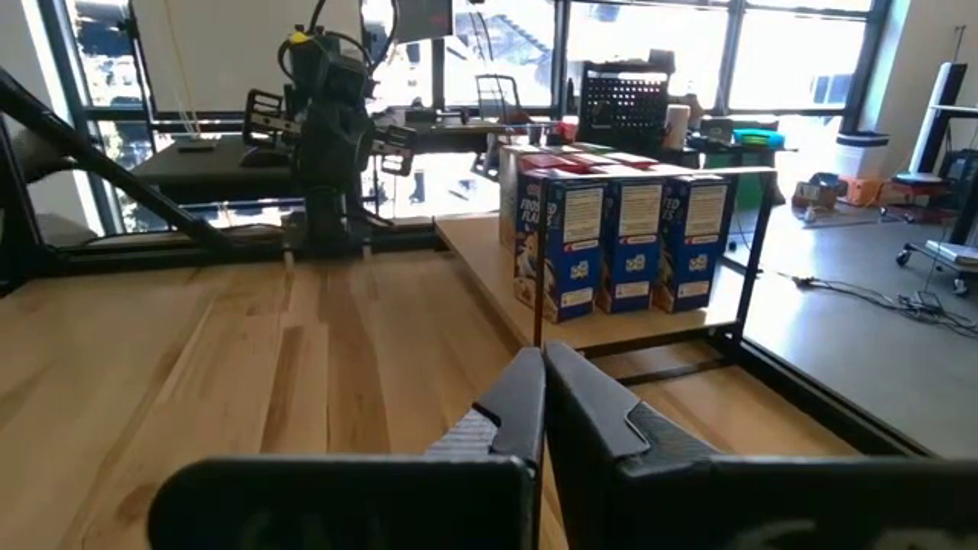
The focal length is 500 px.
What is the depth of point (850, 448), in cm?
35.2
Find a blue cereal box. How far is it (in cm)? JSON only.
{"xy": [633, 193], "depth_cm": 40.9}
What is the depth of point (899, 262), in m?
3.19
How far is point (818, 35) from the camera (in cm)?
406.3
